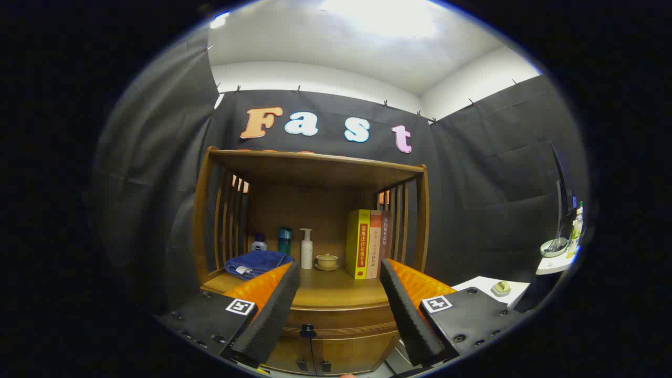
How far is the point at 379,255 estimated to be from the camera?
2.179ft

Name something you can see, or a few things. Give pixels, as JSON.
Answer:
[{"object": "wooden countertop", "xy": [336, 294]}, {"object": "bright white ceiling", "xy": [366, 48]}, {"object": "closed brown wooden drawer", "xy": [336, 319]}]
